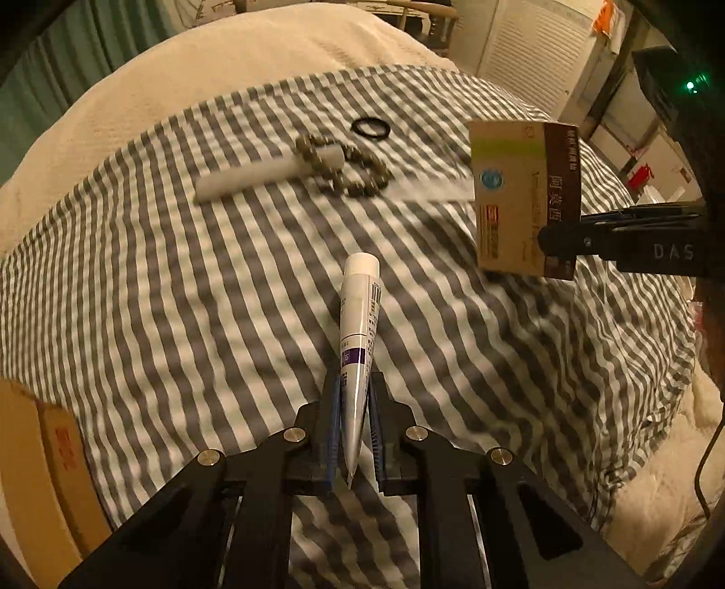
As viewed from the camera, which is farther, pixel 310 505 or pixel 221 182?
pixel 221 182

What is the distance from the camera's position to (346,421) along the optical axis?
0.318 feet

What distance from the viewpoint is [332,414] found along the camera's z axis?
85 mm

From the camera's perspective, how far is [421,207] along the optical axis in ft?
0.632

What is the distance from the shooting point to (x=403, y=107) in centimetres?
23.5

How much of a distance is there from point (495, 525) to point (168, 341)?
17.8cm

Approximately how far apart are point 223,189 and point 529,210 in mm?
209

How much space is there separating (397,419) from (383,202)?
15.6 centimetres

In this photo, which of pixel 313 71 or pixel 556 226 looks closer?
pixel 556 226

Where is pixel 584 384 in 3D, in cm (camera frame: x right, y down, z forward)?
(16.8, 5.4, 14.5)

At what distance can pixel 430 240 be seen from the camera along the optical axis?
17.9cm

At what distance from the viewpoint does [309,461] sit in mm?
69

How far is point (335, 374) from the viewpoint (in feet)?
0.347

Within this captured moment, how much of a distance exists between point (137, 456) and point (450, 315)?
211mm

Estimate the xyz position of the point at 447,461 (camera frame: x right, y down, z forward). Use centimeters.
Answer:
(2.5, 3.9, 6.2)

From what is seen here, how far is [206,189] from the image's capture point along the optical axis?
0.178 metres

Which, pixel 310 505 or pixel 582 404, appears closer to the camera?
pixel 310 505

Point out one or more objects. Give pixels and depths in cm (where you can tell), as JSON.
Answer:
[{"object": "cardboard box", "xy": [36, 452]}, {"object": "checked cloth", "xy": [181, 294], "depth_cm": 15.4}, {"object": "cream blanket", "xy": [181, 67]}, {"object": "bead bracelet", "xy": [353, 172]}, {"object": "white cylinder", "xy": [254, 177], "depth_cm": 18.3}, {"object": "black ring", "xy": [371, 128]}]
